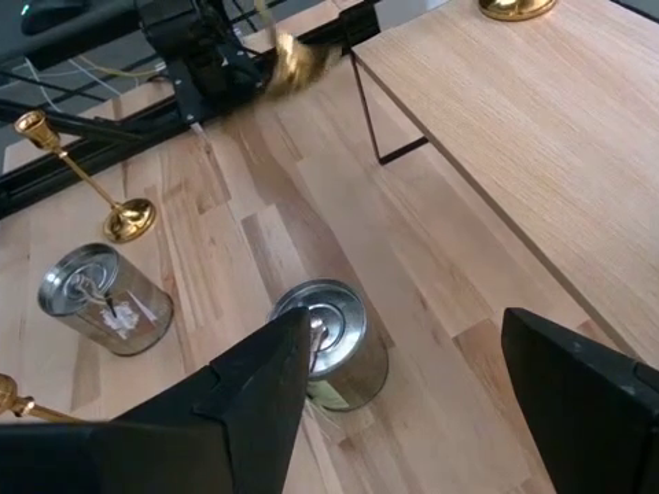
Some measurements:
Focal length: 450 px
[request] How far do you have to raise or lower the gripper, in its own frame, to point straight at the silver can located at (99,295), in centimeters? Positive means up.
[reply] -11.3
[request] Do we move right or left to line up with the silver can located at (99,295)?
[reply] left
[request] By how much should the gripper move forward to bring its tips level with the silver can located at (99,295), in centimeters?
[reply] 24.2
